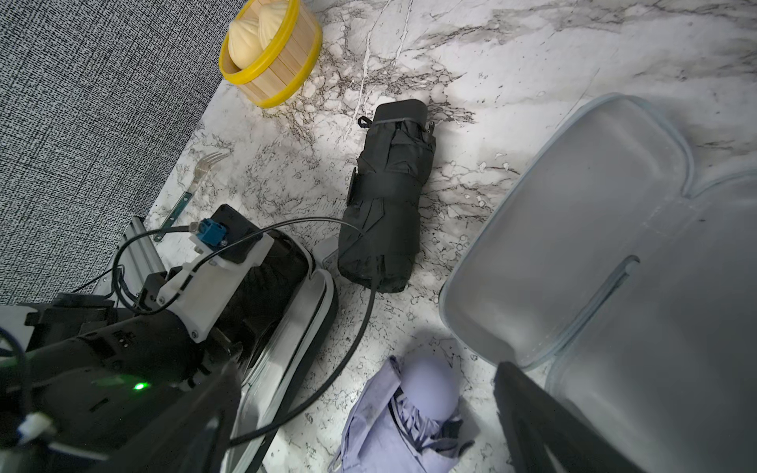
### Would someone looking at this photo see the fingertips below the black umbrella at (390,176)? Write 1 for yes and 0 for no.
1

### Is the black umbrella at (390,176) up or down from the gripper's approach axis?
up

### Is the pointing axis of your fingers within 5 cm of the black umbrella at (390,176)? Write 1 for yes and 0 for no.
1

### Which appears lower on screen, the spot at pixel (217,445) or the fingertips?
the spot at pixel (217,445)

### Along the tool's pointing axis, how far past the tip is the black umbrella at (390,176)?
about 17.2 cm

